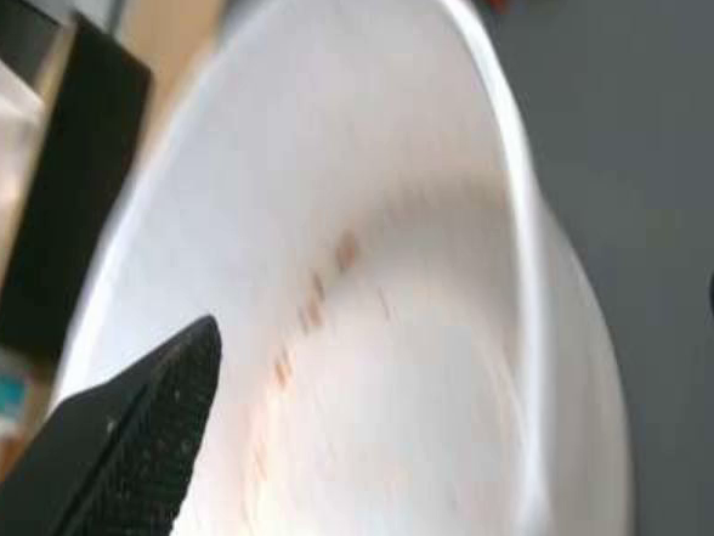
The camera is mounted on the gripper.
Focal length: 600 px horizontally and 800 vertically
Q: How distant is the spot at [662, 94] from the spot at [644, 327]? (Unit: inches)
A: 2.6 in
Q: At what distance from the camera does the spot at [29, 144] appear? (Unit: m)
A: I'd estimate 0.510 m.
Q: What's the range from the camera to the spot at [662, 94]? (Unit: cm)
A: I'd estimate 21.3 cm.
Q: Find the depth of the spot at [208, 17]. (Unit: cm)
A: I'd estimate 47.4 cm.
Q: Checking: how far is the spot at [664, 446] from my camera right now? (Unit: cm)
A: The camera is 19.8 cm from the spot at [664, 446].
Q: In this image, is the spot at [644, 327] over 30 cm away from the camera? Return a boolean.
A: false
